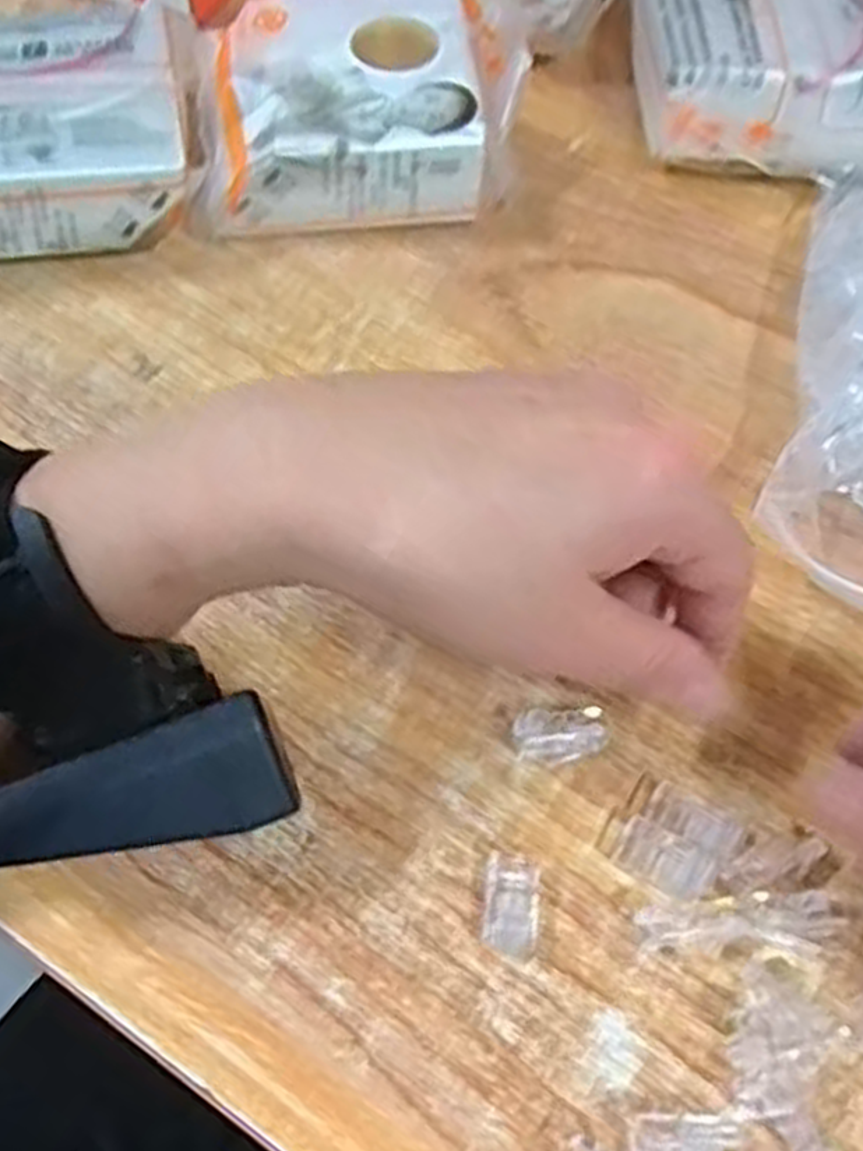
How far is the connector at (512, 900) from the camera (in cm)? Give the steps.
Edge pixels: (512, 855), (506, 959)
Real size ≈ 2.5 cm
Apparent size = sqrt((512 - 506)^2 + (959 - 855)^2) = 104 px
Focal length ≈ 1110 px
Distance from the camera = focal length * real size / apparent size = 1110 * 2.5 / 104 = 26.7 cm
